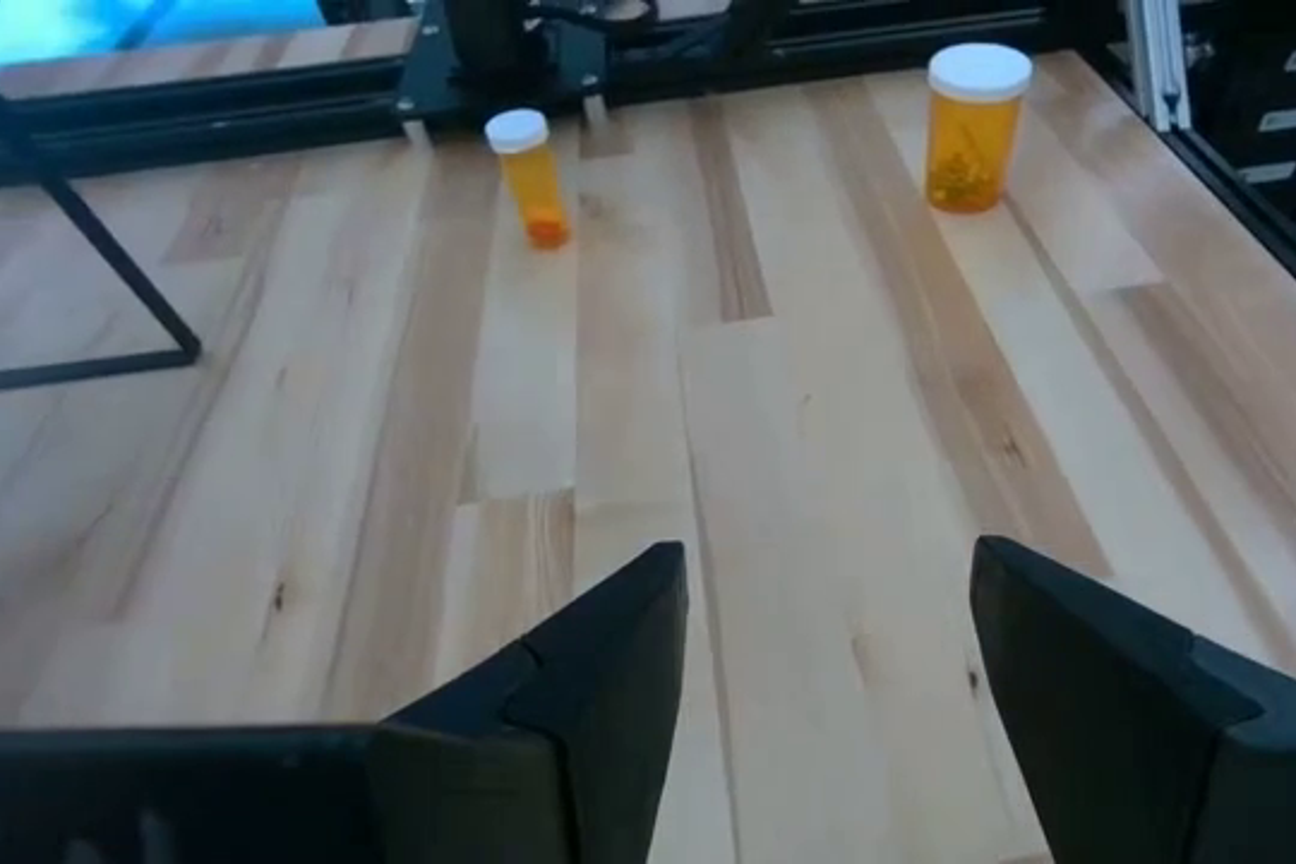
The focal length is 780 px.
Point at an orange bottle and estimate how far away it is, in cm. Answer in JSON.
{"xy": [517, 130], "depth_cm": 34.5}
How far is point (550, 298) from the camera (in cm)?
36.2
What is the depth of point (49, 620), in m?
0.265
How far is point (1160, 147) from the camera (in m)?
0.417
